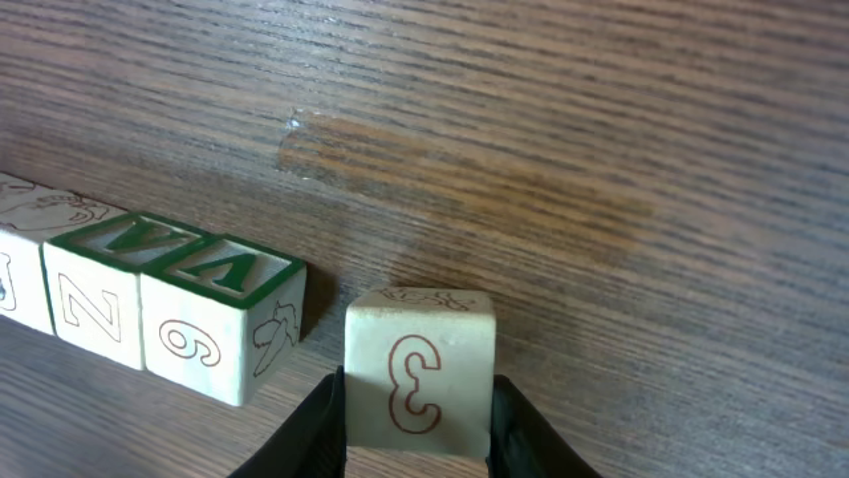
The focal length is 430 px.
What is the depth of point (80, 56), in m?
0.12
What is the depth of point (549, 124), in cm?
9.4
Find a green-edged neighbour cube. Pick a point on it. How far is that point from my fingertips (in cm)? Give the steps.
Where the fingertips would meet: at (419, 395), depth: about 9.5 cm
Green-edged neighbour cube: at (98, 256), depth: about 10.4 cm
Forward = object depth - fingertip depth = 10.4 - 9.5 = 0.9 cm
Right of the fingertips: about -7.8 cm
Down from the fingertips: about -3.0 cm
Total distance = sqrt(forward^2 + right^2 + down^2) = sqrt(0.9^2 + (-7.8)^2 + (-3.0)^2) = 8.4 cm
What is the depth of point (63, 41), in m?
0.12
